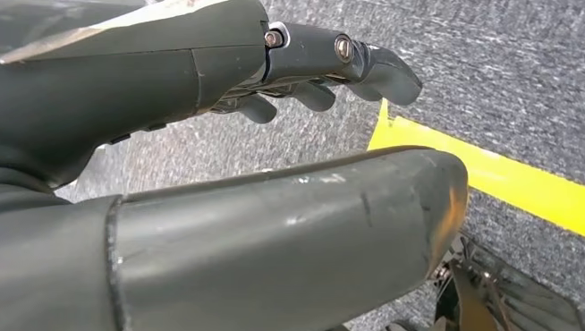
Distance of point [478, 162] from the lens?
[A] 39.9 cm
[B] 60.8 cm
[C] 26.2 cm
[B]
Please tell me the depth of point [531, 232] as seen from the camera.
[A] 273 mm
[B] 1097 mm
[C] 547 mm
[C]
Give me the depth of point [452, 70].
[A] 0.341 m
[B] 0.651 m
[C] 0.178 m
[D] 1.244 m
[B]
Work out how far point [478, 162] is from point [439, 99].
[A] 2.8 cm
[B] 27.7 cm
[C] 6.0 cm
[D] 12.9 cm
[D]
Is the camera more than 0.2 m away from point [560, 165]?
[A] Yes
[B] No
[A]
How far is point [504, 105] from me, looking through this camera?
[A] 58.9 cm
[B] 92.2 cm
[A]
